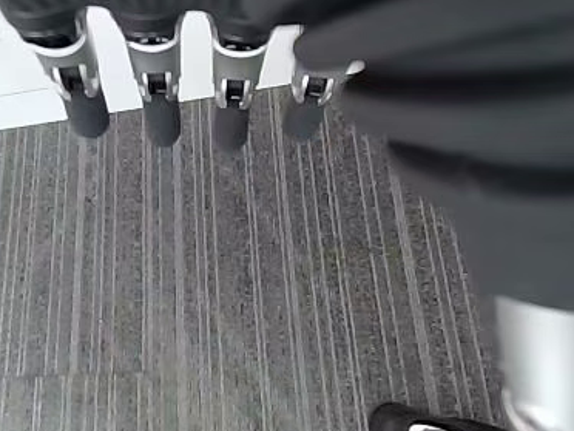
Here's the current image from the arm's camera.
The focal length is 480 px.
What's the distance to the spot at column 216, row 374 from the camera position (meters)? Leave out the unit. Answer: 0.635
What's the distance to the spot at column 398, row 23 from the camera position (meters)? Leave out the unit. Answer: 0.063
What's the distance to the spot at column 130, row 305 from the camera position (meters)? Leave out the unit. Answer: 0.673
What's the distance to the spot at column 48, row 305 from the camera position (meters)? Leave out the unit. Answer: 0.686
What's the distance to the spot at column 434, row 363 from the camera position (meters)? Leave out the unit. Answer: 0.603
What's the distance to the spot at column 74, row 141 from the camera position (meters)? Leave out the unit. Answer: 0.747
